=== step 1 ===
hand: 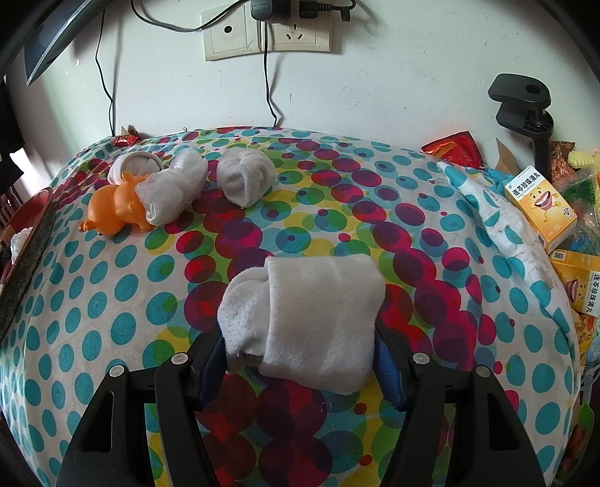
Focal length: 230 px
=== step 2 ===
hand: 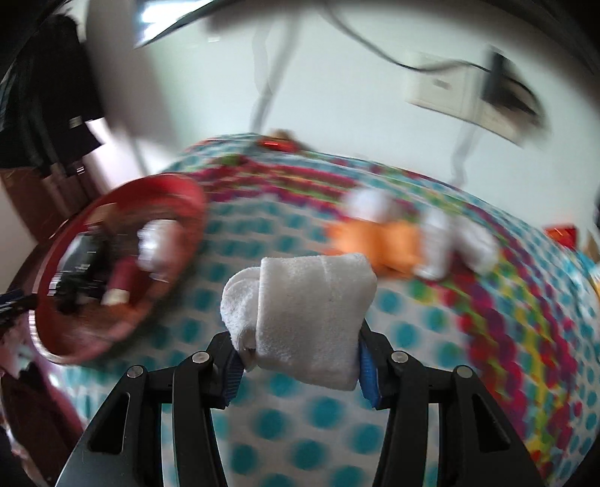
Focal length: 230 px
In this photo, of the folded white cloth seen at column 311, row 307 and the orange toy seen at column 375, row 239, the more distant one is the orange toy.
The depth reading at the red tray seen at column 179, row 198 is 32.0 cm.
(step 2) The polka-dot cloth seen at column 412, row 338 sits 16.4 cm from the camera.
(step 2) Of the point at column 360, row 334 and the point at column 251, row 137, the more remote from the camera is the point at column 251, row 137.
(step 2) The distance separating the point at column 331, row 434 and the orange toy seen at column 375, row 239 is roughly 15.4 cm.
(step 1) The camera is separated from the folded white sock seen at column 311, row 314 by 8.8 cm.
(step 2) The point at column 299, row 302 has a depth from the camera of 9.0 cm.
